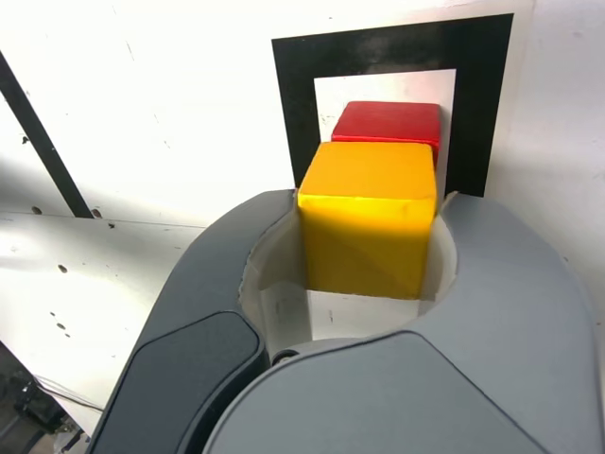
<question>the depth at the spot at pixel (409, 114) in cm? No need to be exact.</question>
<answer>I'd say 15 cm.</answer>
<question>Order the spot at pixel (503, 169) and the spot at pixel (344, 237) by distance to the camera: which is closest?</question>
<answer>Looks like the spot at pixel (344, 237).</answer>
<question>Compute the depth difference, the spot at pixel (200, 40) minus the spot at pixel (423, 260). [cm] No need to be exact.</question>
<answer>Looks like 7 cm.</answer>
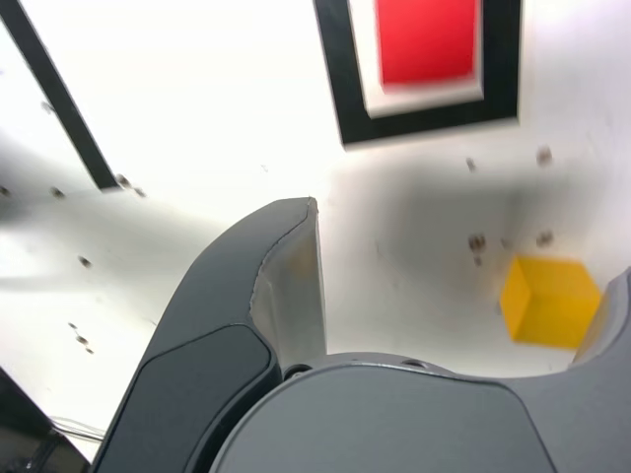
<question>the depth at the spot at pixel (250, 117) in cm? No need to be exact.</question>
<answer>I'd say 23 cm.</answer>
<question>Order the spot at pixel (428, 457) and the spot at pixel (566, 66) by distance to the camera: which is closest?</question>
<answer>Looks like the spot at pixel (428, 457).</answer>
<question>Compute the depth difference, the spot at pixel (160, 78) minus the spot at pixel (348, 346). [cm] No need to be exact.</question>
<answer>Looks like -9 cm.</answer>
